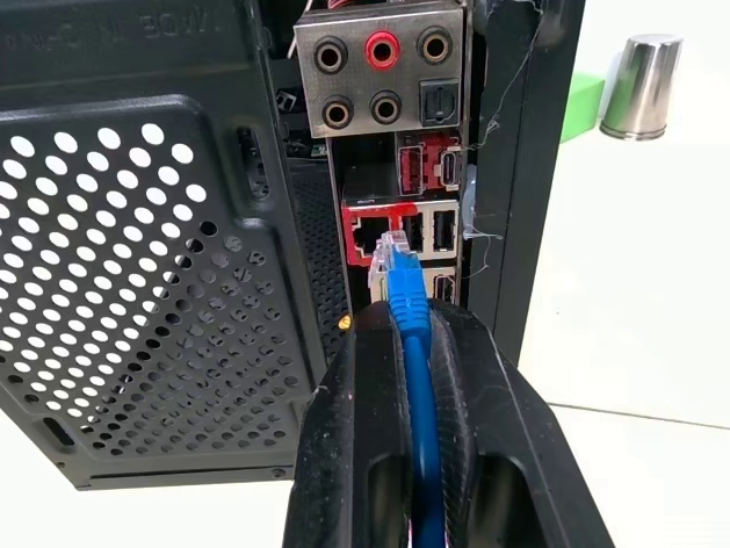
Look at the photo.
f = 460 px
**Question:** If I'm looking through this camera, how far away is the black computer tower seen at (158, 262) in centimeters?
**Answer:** Approximately 12.9 cm.

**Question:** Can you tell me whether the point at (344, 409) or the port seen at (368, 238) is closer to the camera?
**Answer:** The point at (344, 409).

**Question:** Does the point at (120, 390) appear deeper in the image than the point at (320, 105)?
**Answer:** Yes.

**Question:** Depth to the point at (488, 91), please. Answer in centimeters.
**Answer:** Approximately 10.2 cm.

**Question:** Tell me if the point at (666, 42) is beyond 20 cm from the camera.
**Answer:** Yes.

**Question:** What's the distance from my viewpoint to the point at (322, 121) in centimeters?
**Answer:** Approximately 10.7 cm.

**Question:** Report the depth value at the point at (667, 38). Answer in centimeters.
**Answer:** Approximately 42.2 cm.

